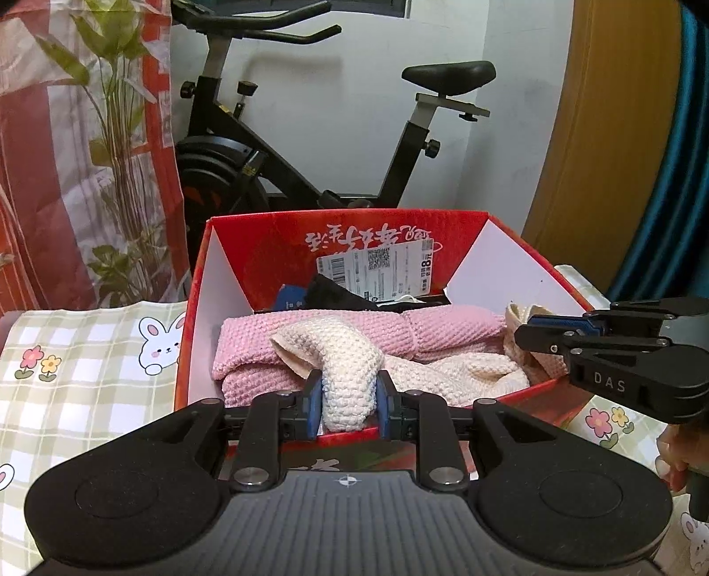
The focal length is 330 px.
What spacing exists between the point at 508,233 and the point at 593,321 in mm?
171

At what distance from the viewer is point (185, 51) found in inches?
28.87

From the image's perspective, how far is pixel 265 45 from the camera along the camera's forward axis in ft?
2.786

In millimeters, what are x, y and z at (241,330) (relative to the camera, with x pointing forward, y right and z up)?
(195, -66, -18)

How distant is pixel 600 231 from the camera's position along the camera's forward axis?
0.586 m

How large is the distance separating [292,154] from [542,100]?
83.6 cm

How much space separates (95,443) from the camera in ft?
0.707

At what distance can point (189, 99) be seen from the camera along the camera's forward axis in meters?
0.736

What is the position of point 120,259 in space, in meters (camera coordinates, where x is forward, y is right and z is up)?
(0.578, -0.486, 0.085)

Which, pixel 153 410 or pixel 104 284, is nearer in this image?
pixel 153 410

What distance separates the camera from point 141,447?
0.061 metres

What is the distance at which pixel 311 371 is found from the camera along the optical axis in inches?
5.82

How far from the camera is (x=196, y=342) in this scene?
17.8 centimetres

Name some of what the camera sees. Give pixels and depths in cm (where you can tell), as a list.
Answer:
- exercise bike (278, 169): 87.2 cm
- checked tablecloth (89, 355): 28.8 cm
- open red box (195, 310): 19.3 cm
- cream knitted cloth (457, 372)
- folded pink knitted cloth (399, 326): 22.8 cm

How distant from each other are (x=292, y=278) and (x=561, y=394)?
0.269 meters

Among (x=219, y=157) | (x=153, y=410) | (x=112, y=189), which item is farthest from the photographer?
(x=219, y=157)

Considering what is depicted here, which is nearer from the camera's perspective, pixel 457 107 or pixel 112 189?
pixel 112 189

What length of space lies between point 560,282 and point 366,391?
23.1 cm
